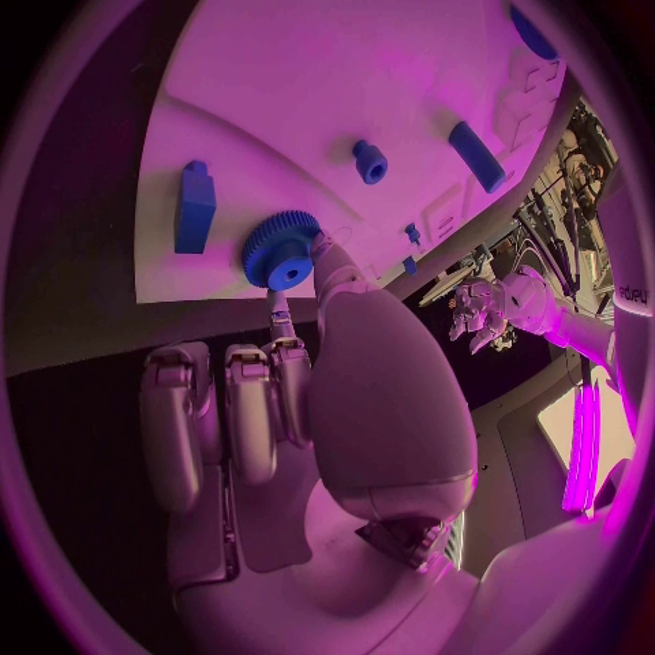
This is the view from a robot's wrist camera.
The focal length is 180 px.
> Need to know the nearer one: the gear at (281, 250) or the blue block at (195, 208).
Of the gear at (281, 250) and the blue block at (195, 208), the shallower in depth is the blue block.
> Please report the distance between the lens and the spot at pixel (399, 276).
The distance from the camera to the spot at pixel (399, 276) is 14.6 in.
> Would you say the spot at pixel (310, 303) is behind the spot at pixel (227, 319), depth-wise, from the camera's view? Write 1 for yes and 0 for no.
1
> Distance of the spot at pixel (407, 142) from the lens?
The spot at pixel (407, 142) has a depth from the camera of 3.0 in.
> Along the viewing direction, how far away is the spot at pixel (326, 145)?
The estimated depth of the spot at pixel (326, 145) from the camera is 2.5 in.
